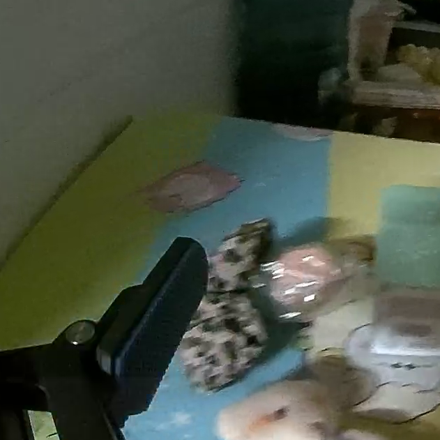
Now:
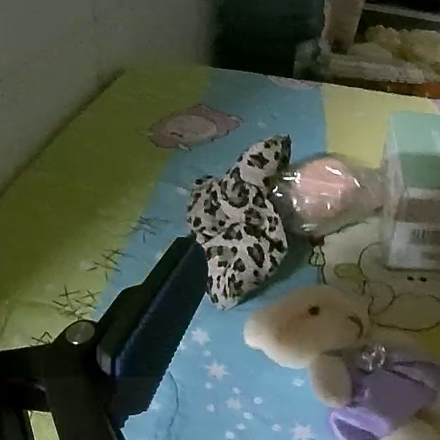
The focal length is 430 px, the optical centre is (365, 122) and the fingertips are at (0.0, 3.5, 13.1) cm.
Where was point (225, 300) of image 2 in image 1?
[202, 389]
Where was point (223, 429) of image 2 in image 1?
out of view
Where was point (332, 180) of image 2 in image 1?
[311, 272]
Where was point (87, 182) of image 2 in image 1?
[83, 251]
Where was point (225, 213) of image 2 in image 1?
[202, 308]
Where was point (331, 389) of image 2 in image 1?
out of view
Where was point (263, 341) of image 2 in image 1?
[234, 435]
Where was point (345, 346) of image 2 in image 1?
out of view
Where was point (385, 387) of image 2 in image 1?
out of view
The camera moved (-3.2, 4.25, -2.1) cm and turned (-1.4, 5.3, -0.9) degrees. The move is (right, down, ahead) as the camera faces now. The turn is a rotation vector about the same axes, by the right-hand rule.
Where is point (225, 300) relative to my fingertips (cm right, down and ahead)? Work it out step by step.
Same point in image 1: (202, 389)
Lens distortion: too large to triangulate
Depth by eye ≈ 19.7 cm
Right of the camera ≈ -7.1 cm
Down from the camera ≈ 9.0 cm
From the fingertips = (right, down, depth) − fingertips = (-7.1, 9.0, 19.7) − (0.0, 3.5, 13.1) = (-7.1, 5.5, 6.6) cm
If I closed now, would that point be between the fingertips? no
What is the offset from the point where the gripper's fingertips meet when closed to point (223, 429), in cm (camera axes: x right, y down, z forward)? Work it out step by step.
Same point in image 1: out of view, so can't triangulate
Depth by eye ≈ 14.5 cm
Right of the camera ≈ -6.2 cm
Down from the camera ≈ 13.4 cm
From the fingertips = (right, down, depth) − fingertips = (-6.2, 13.4, 14.5) − (0.0, 3.5, 13.1) = (-6.2, 9.9, 1.4) cm
If I closed now, would that point be between the fingertips? no
